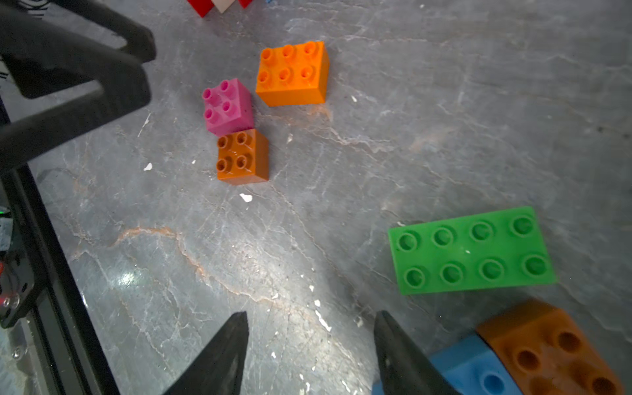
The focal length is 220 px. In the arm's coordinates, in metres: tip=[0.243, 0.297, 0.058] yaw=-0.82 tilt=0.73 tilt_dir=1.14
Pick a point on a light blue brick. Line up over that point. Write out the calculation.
Light blue brick: pixel (475, 369)
Going straight down, the gripper lands at: (335, 298)
Offset right in the image ≈ 0.067 m
Offset up in the image ≈ -0.020 m
Image right, in the arm's axes = (cos(yaw), sin(yaw)) = (cos(-0.82), sin(-0.82)) = (0.682, -0.731)
Image up, in the arm's axes = (-sin(yaw), cos(yaw)) = (0.731, 0.682)
Move = offset right × image right + offset up × image up = 0.067 × (0.682, -0.731) + (-0.020) × (0.731, 0.682) = (0.031, -0.063) m
Goal = tip + move = (0.243, 0.297) + (0.031, -0.063) = (0.274, 0.234) m
Distance to move = √(0.031² + (-0.063)²) = 0.070 m
Lined up before moving (within 0.02 m)? 0.070 ≥ 0.02, so no
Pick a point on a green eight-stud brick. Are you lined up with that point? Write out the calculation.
Green eight-stud brick: pixel (471, 251)
Going straight down, the gripper lands at: (335, 298)
Offset right in the image ≈ 0.070 m
Offset up in the image ≈ 0.029 m
Image right, in the arm's axes = (cos(yaw), sin(yaw)) = (cos(-0.82), sin(-0.82)) = (0.682, -0.731)
Image up, in the arm's axes = (-sin(yaw), cos(yaw)) = (0.731, 0.682)
Move = offset right × image right + offset up × image up = 0.070 × (0.682, -0.731) + 0.029 × (0.731, 0.682) = (0.069, -0.031) m
Goal = tip + move = (0.243, 0.297) + (0.069, -0.031) = (0.312, 0.266) m
Distance to move = √(0.069² + (-0.031)²) = 0.076 m
Lined up (within 0.02 m)? 0.076 ≥ 0.02, so no
